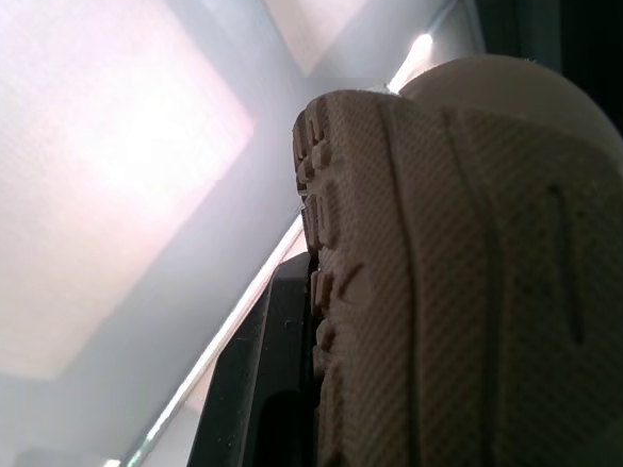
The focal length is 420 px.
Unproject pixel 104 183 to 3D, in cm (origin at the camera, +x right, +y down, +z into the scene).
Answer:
(-37.2, -9.0, 76.4)

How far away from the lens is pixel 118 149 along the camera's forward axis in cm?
76.5

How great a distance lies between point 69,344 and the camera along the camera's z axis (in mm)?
792

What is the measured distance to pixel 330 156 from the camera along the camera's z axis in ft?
0.230

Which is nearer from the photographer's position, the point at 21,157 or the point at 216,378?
the point at 216,378

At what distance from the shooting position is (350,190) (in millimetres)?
67

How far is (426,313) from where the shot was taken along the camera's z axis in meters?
0.060

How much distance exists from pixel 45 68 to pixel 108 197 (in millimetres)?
229

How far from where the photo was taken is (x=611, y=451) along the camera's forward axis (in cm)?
5.7

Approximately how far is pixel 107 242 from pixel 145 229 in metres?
0.078

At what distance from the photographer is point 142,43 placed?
0.747 m

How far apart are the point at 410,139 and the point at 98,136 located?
2.576ft

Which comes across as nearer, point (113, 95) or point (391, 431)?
point (391, 431)

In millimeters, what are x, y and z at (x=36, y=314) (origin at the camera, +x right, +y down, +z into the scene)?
(-475, 140, 734)

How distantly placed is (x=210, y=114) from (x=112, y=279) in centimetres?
39.0

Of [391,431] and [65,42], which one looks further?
[65,42]

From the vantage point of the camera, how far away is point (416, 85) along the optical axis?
0.074 m

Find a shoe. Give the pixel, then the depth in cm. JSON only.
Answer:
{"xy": [460, 295], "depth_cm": 5.9}
